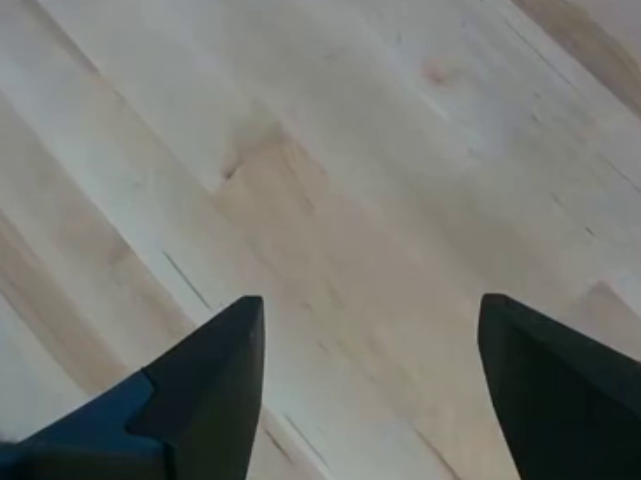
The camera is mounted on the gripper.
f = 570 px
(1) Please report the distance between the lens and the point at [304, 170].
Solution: 22.2 centimeters
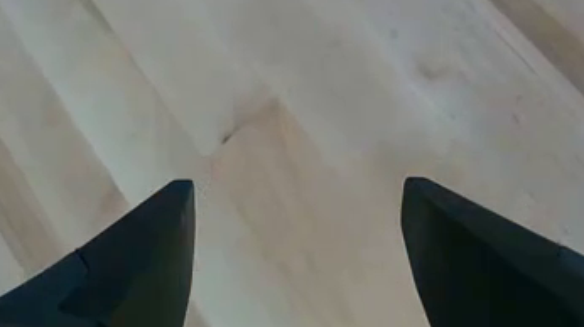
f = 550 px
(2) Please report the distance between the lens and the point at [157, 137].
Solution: 25.4 centimeters
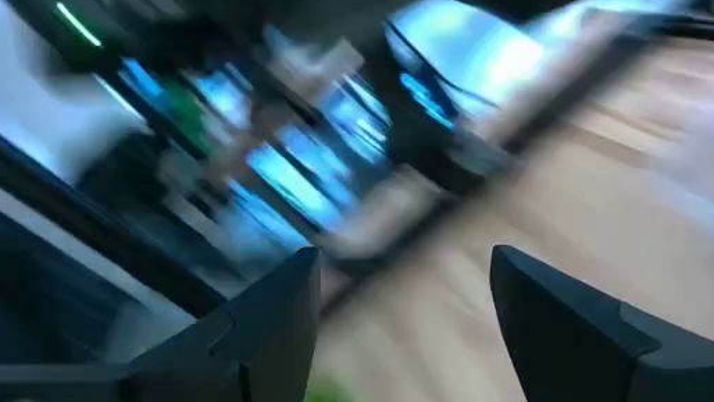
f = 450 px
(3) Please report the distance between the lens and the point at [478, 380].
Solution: 46.1 centimeters
